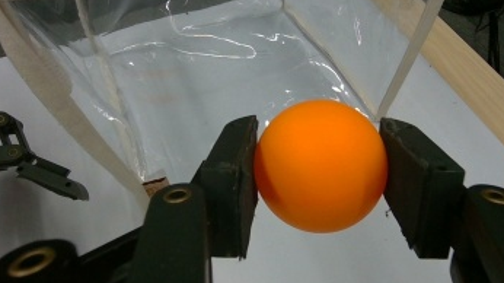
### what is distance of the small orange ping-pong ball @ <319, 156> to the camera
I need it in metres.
0.083 m.

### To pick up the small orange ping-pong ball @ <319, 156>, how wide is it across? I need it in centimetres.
3.7 cm.

